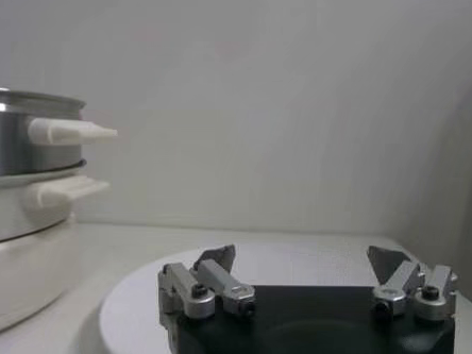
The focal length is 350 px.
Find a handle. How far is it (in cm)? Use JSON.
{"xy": [50, 131], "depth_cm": 30.8}
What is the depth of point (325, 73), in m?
0.691
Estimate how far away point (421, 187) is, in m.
0.751
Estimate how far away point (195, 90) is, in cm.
66.2
